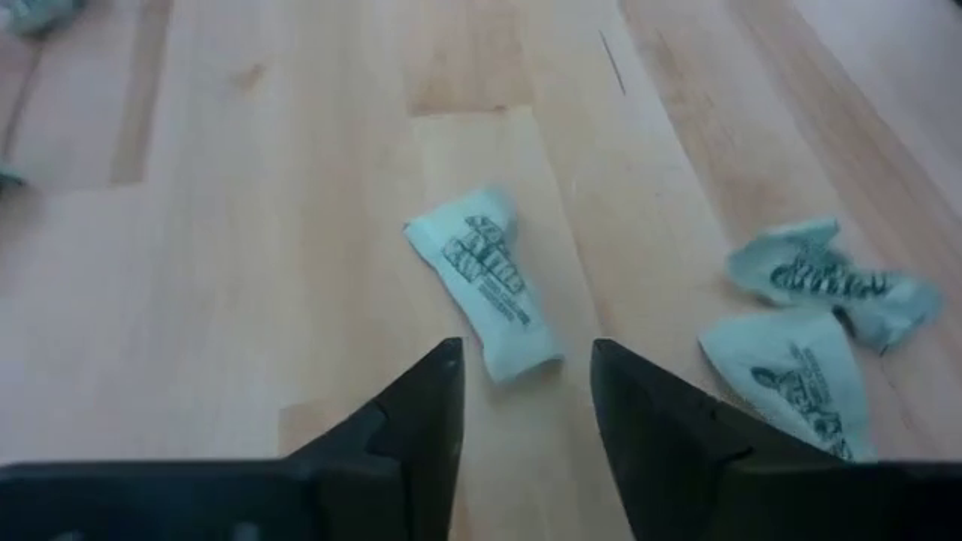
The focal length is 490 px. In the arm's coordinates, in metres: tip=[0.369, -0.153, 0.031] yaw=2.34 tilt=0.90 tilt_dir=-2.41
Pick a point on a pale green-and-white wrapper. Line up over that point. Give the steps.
Pale green-and-white wrapper: pixel (462, 235)
Where the gripper would land: (526, 370)
Error right in the picture ≈ -0.016 m
Error up in the picture ≈ 0.042 m
Picture right, in the arm's axes = (cos(yaw), sin(yaw)) = (cos(2.34), sin(2.34)) = (-0.696, 0.718)
Picture up, in the arm's axes = (-sin(yaw), cos(yaw)) = (-0.718, -0.696)
Move = error right × picture right + error up × picture up = -0.016 × (-0.696, 0.718) + 0.042 × (-0.718, -0.696) = (-0.019, -0.041) m
Target = tip + move = (0.369, -0.153) + (-0.019, -0.041) = (0.350, -0.194) m
Distance to move = √((-0.019)² + (-0.041)²) = 0.045 m
Lined up already (within 0.02 m)? 0.045 ≥ 0.02, so no
